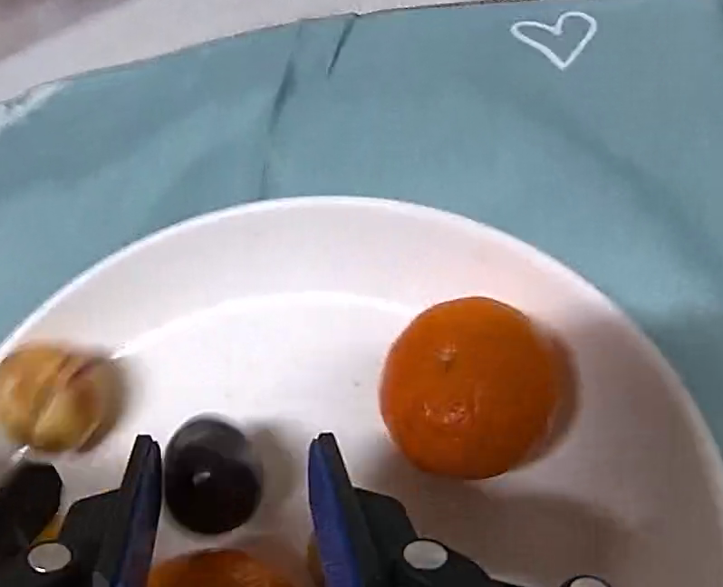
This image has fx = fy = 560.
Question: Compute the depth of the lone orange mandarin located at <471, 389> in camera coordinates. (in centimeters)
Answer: about 12.0cm

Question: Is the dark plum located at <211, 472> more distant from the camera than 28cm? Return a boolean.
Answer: false

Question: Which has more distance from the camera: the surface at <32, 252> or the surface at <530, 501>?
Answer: the surface at <32, 252>

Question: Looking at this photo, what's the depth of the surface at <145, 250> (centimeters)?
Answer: about 17.5cm

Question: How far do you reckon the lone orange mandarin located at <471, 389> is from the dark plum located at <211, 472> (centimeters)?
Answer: about 6.4cm

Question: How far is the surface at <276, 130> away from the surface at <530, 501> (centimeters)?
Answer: about 17.4cm

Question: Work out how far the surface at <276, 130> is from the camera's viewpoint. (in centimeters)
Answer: about 22.8cm

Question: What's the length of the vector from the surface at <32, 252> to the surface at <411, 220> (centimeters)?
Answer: about 18.9cm

